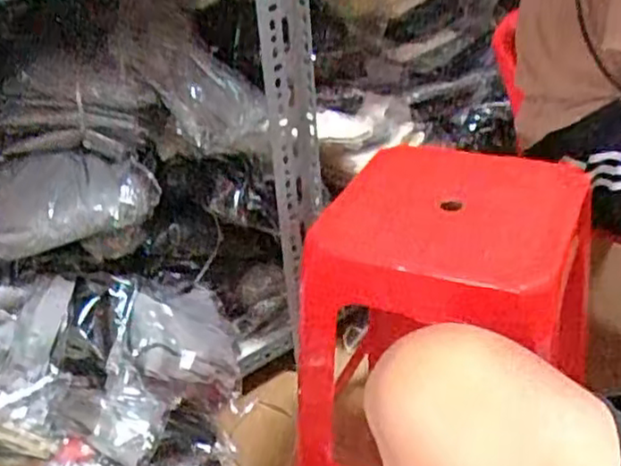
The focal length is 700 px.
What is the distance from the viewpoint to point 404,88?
1.24m

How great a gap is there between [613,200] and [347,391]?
0.47 m

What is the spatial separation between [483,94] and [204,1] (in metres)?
0.63

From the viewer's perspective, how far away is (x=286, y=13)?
86.3 centimetres

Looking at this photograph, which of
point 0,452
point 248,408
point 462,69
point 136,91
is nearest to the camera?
point 0,452

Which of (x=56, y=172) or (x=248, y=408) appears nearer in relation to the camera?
(x=56, y=172)

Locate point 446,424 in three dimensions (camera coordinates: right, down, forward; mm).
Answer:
(90, 126, 466)

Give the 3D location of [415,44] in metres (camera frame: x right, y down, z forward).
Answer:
(0.178, -0.319, 1.190)

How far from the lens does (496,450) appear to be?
44.9cm

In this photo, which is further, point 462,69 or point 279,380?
point 462,69

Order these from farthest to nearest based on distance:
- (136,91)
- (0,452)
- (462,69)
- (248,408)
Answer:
(462,69) → (248,408) → (136,91) → (0,452)

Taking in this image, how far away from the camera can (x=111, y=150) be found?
930 mm

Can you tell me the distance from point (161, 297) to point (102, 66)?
32.5cm

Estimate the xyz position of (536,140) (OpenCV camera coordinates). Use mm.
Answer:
(313, -128, 983)

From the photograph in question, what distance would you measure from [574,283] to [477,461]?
641 millimetres

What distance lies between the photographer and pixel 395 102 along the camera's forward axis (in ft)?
4.04

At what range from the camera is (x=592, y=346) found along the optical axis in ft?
3.66

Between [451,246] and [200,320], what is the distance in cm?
37.9

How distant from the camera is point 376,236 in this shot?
3.221 ft

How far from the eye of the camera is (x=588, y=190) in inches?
35.22

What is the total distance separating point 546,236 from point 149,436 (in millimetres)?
599

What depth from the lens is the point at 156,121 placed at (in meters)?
0.94
